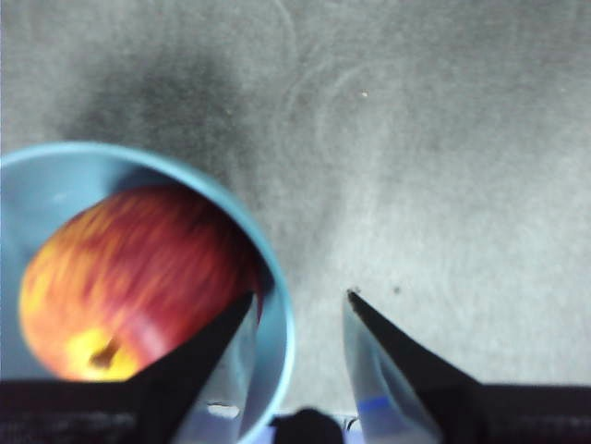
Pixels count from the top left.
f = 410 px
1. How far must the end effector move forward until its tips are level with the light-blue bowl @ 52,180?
0.027 metres
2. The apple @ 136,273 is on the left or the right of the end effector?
left
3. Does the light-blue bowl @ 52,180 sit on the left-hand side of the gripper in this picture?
yes
